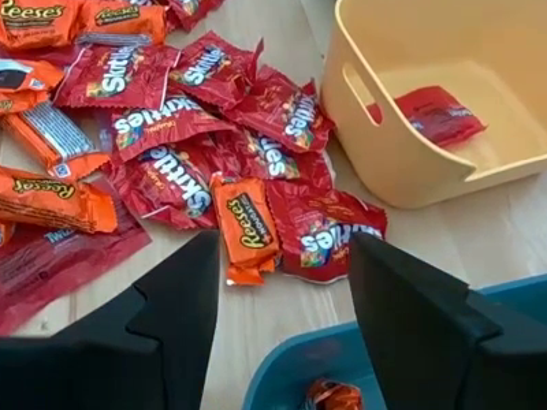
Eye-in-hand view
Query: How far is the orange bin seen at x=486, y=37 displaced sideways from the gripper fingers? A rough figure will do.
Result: 194 mm to the right
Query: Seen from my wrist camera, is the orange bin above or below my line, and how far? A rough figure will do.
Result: 28 mm up
